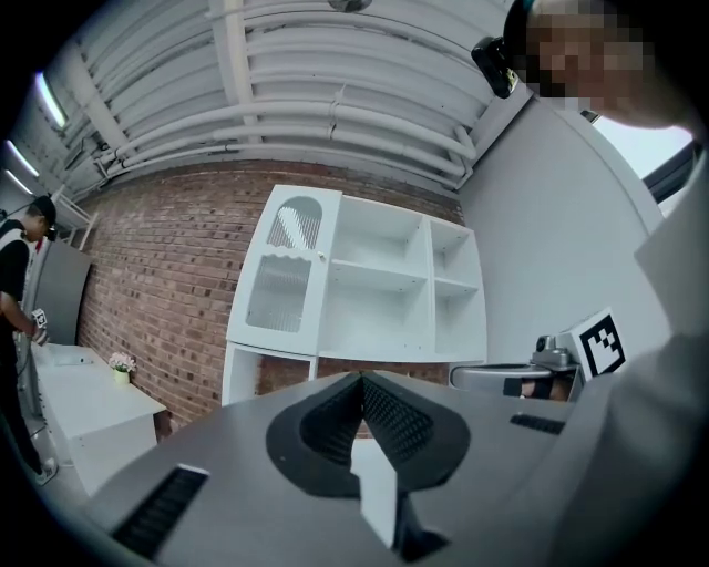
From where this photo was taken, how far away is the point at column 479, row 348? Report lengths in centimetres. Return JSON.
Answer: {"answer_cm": 60.1}
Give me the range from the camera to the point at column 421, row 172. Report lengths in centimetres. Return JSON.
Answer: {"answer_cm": 105.8}
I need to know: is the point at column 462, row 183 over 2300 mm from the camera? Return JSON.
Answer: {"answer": false}
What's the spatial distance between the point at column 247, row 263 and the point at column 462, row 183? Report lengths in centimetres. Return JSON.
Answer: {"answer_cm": 149.5}
